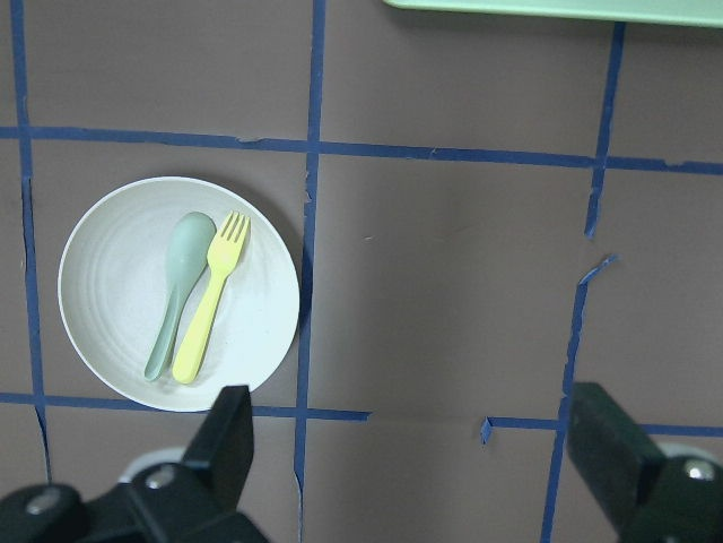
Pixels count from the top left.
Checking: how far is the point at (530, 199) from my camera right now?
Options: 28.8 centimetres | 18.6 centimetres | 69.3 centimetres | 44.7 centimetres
44.7 centimetres

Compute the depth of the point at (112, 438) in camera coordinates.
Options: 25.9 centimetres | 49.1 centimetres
49.1 centimetres

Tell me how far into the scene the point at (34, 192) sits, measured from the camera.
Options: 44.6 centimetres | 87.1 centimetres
44.6 centimetres

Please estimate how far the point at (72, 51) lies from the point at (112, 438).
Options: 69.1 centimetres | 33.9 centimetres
33.9 centimetres

